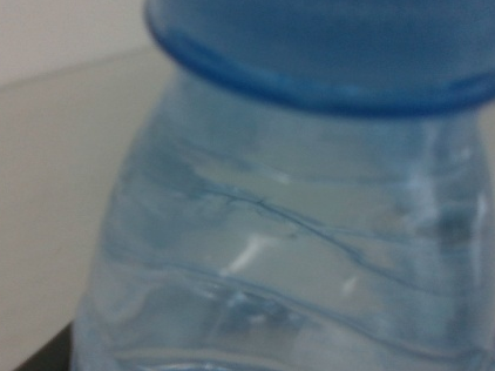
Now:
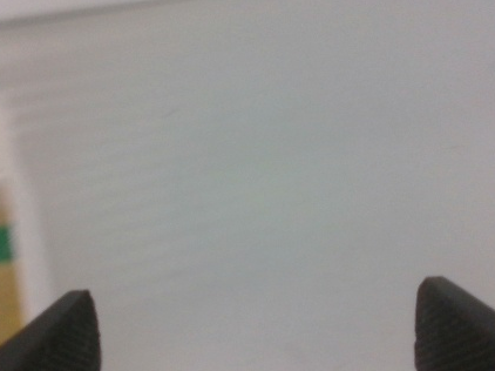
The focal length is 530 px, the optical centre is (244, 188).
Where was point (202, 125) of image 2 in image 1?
[9, 202]
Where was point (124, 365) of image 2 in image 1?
out of view
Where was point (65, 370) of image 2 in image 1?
on the gripper
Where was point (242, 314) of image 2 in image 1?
out of view
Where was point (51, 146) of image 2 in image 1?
out of view
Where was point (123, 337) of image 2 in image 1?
out of view
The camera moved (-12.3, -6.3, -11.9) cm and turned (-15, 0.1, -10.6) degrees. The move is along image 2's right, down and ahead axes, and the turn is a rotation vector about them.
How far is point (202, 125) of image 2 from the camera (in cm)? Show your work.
Match in image 1: (9, 202)
Lens distortion: small
Without the rotation = (9, 202) rotated by (15, -0.1, 10.6) degrees = (13, 15)
Parallax in x = 13 − 202 = -189 px
Pixels from centre = 13 − 244 = -231 px
Depth = (focal length × move right − pixels from centre × move ahead) / parallax = (530 × (-12.3) − (-231) × (-11.9)) / (-189) = (-6519 − 2748.9) / (-189) = -9267.9 / (-189) = 49.0 cm
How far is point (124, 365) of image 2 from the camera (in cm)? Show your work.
Match in image 1: out of view, so can't triangulate
Estimated depth ≈ 40.9 cm
